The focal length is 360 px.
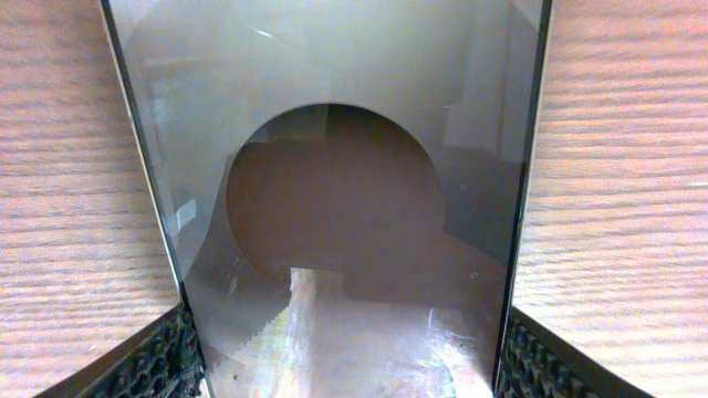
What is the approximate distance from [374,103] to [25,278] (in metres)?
0.105

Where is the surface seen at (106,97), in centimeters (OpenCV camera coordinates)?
(-5.8, -2.3, 8.2)

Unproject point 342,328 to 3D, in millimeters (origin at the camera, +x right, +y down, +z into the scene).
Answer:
(-4, 34, 93)

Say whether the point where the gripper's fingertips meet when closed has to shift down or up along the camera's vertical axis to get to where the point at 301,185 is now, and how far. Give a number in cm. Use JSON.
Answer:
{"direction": "up", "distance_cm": 3.7}

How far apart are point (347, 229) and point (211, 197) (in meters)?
0.032

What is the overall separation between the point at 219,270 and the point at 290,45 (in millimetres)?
54

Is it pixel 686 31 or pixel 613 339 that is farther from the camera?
pixel 613 339

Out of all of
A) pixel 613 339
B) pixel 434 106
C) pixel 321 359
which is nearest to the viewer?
pixel 434 106

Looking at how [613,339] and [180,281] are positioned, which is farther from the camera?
[613,339]

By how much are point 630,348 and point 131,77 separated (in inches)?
6.64

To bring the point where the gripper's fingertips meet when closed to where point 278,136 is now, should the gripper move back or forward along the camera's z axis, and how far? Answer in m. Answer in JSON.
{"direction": "back", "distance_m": 0.018}

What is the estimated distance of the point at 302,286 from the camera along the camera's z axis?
0.089m

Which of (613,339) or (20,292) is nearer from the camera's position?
(20,292)

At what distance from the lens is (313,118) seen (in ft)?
0.251

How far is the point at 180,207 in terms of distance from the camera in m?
0.083

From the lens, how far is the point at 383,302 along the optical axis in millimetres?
90

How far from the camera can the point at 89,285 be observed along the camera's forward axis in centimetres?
9.9

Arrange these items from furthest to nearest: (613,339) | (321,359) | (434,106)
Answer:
(613,339)
(321,359)
(434,106)

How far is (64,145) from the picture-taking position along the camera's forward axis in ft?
0.279

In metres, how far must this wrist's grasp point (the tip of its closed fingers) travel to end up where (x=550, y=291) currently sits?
0.063

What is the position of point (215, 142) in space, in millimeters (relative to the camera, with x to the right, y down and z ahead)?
(-31, -13, 78)

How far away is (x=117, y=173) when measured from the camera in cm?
8.8

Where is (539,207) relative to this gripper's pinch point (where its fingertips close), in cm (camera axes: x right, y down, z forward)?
(5.2, -3.1, 0.5)

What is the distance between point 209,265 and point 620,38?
0.112 meters

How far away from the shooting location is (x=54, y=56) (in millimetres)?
78

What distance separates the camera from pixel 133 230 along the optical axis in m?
0.094

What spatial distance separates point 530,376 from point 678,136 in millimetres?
76
